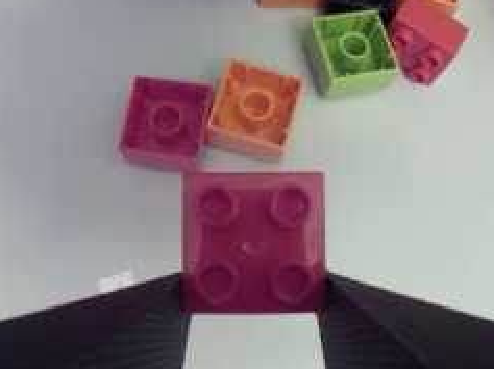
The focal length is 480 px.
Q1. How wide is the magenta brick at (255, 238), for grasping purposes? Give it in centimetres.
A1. 3.0 cm.

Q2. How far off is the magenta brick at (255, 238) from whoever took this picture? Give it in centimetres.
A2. 9.8 cm.

